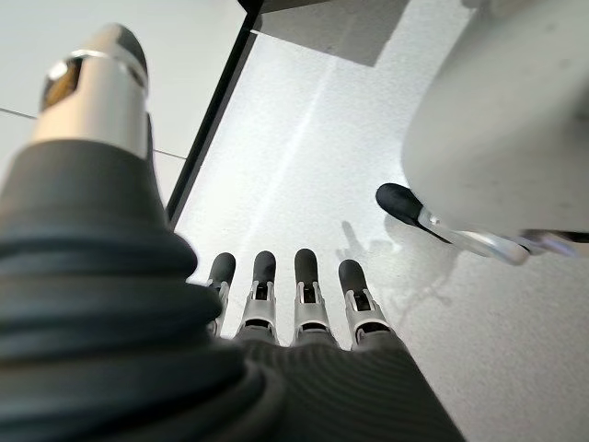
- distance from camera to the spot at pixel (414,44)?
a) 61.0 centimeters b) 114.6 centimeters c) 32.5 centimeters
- a)
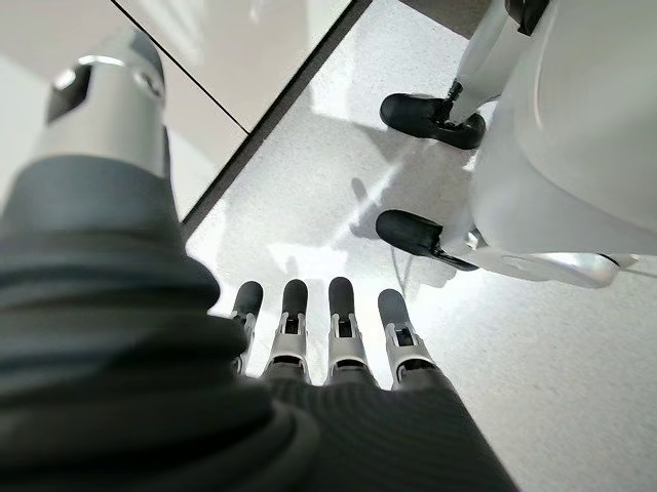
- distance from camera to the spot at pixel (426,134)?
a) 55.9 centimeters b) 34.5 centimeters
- a)
